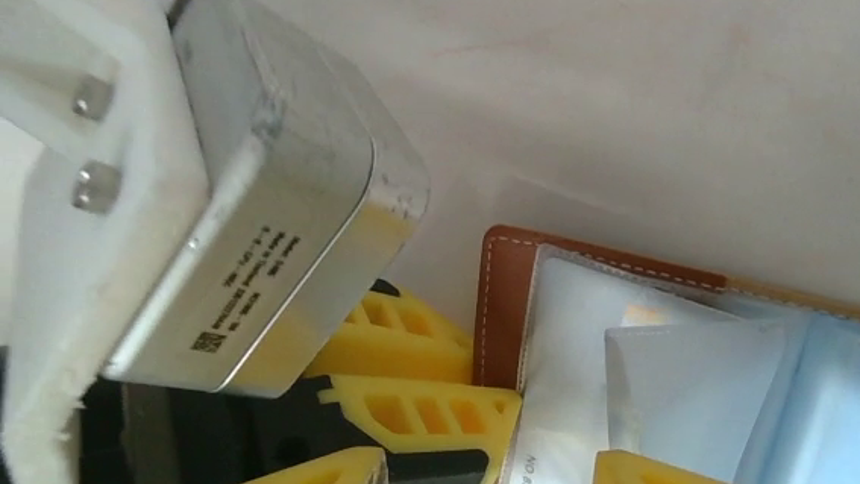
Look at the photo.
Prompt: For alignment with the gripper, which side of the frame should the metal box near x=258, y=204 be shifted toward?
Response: Right

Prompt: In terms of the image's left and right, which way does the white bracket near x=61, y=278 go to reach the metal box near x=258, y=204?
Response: Right

